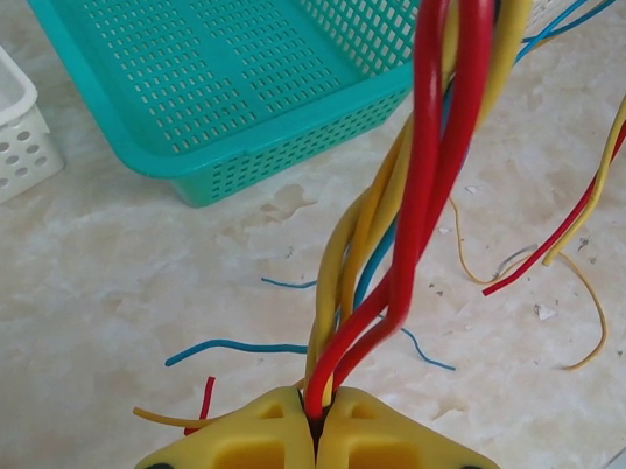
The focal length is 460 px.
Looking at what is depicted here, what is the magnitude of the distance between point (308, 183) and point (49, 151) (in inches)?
7.68

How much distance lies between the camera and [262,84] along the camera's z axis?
424 millimetres

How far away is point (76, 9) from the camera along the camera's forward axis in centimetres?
43.4

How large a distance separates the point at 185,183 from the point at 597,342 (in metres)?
0.319

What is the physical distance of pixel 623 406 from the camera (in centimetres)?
31.6

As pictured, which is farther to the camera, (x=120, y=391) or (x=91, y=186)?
(x=91, y=186)

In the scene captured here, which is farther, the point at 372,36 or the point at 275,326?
the point at 372,36

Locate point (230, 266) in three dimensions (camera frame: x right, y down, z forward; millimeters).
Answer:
(-61, 24, 338)

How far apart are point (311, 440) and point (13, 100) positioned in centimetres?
39.9

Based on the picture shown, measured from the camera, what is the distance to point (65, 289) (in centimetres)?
31.7

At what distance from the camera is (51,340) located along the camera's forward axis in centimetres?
30.0

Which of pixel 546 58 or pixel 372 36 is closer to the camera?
pixel 372 36

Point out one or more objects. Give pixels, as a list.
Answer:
- cables (420, 198)

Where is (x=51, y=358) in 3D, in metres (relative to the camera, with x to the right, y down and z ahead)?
(-0.171, 0.081, 0.295)

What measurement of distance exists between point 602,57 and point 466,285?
0.333 meters

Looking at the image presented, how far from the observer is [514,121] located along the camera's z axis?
1.431 feet

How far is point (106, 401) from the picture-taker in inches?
11.24

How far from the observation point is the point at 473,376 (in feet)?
1.040
